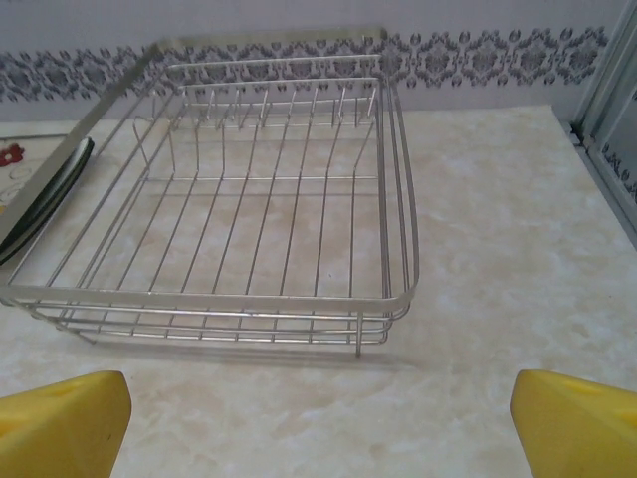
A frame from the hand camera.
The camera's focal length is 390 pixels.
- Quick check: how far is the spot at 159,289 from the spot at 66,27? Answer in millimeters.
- 396 millimeters
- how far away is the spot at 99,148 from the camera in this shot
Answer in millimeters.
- 552 millimeters
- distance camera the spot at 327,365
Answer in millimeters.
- 317 millimeters
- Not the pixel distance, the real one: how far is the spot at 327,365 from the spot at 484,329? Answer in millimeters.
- 135 millimeters
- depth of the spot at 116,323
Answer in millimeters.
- 353 millimeters
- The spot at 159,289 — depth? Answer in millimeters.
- 380 millimeters
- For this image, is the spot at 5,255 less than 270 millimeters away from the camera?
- no
